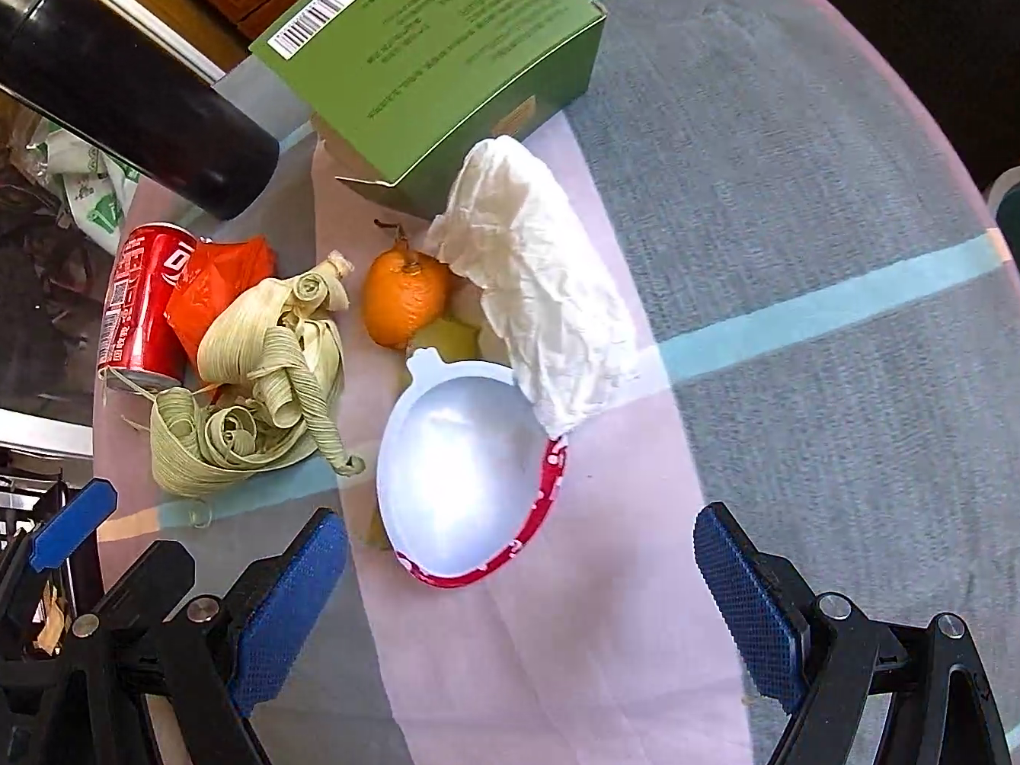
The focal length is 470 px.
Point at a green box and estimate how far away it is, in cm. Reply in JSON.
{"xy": [444, 40], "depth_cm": 12.1}
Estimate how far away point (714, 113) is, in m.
0.158
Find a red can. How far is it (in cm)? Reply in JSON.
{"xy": [139, 347], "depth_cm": 19.0}
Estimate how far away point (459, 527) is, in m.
0.153
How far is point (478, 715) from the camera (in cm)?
14.2
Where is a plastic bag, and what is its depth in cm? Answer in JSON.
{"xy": [220, 271], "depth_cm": 17.8}
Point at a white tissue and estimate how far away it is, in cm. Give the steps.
Location: (508, 230)
Endpoints: (484, 314), (590, 243)
Apparent size = √((590 − 484)² + (314 − 243)²) = 128 px
True size ≈ 3.7 cm
Distance from the camera = focal length × true size ÷ apparent size = 470 × 3.7 ÷ 128 = 13.6 cm
